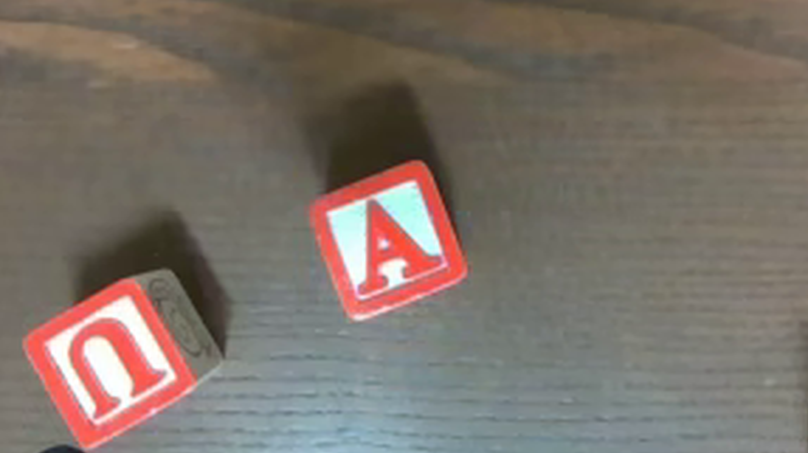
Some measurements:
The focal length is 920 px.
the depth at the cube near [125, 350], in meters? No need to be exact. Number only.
0.21

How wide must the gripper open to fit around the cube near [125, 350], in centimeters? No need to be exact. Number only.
4

